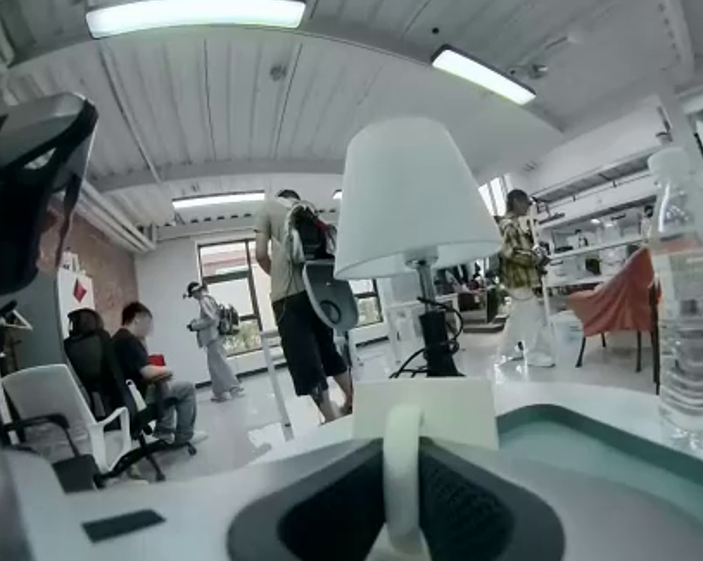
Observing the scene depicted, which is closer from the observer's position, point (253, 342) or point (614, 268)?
point (614, 268)

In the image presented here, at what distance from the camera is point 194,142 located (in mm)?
2652

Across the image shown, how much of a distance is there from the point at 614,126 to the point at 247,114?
29.905ft

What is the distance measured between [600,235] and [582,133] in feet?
5.34

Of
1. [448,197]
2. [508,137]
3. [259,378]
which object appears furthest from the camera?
[259,378]

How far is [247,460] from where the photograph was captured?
5.125 ft

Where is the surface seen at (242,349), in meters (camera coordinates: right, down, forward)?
(-2.191, 1.324, 5.003)

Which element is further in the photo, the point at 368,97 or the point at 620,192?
the point at 620,192

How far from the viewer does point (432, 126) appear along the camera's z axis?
0.27 metres

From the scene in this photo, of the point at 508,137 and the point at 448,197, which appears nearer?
the point at 448,197

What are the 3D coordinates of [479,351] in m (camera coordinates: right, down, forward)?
(1.539, 0.851, 2.825)

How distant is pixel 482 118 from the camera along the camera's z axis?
2.83 m

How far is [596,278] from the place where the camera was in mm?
2288

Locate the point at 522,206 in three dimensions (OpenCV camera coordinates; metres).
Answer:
(1.507, -0.713, 2.015)

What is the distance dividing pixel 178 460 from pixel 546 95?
5.16 m

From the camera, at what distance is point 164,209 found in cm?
390.1

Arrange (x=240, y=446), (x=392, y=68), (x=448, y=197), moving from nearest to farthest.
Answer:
(x=448, y=197) < (x=240, y=446) < (x=392, y=68)

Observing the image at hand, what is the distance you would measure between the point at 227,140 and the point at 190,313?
10.586 feet

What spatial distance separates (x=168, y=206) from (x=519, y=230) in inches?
189.53

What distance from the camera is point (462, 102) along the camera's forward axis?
2.56 meters

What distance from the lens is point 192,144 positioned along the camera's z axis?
2.67 m

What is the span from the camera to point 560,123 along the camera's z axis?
2739mm

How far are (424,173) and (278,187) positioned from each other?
430.7 centimetres
